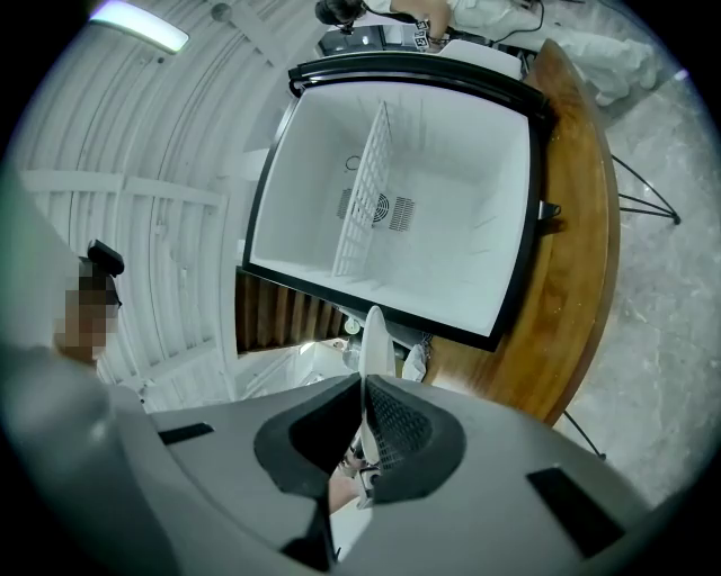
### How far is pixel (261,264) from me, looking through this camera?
Looking through the camera, pixel (261,264) is about 0.35 metres away.

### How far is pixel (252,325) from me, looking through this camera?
Looking through the camera, pixel (252,325) is about 2.84 metres away.

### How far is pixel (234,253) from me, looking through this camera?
Looking through the camera, pixel (234,253) is about 2.08 metres away.

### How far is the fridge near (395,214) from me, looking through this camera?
Looking through the camera, the fridge near (395,214) is about 0.47 metres away.

